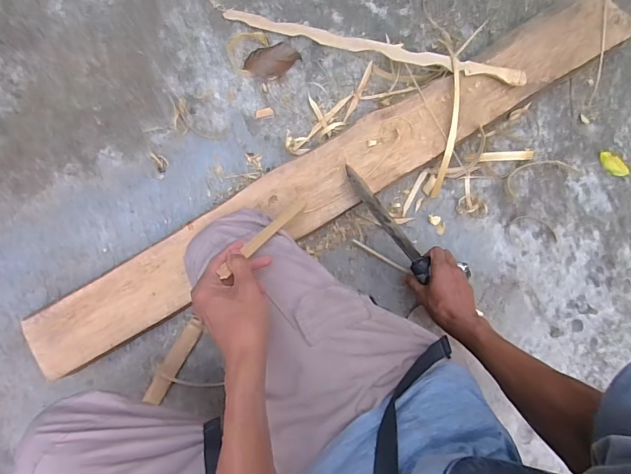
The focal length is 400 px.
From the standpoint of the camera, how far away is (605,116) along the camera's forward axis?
0.705m

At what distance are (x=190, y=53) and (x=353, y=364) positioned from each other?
0.621 meters

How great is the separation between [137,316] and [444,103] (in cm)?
61.4

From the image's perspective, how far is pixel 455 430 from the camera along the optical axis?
0.384 m

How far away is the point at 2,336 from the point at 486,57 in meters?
0.972

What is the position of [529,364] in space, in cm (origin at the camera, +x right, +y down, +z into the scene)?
(22.8, 13.6, 43.2)

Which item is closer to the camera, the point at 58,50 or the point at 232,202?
the point at 232,202

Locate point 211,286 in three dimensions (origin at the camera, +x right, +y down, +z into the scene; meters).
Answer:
(-0.109, 0.052, 0.423)

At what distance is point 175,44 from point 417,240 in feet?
1.862

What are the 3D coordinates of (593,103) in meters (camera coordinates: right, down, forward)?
(0.489, -0.235, 0.707)

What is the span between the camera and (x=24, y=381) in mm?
717

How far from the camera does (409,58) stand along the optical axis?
2.240 feet

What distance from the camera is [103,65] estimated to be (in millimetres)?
729

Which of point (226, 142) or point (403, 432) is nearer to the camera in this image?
point (403, 432)

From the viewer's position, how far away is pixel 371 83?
71.8cm

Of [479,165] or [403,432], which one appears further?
[479,165]

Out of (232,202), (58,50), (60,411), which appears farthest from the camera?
(58,50)

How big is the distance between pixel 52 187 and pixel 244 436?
0.618 meters

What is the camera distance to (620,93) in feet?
2.319

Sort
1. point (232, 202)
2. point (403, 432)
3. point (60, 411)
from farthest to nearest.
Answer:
point (232, 202), point (60, 411), point (403, 432)

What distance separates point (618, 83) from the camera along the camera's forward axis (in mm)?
707

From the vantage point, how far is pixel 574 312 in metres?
0.694

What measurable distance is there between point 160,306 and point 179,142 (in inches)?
11.54
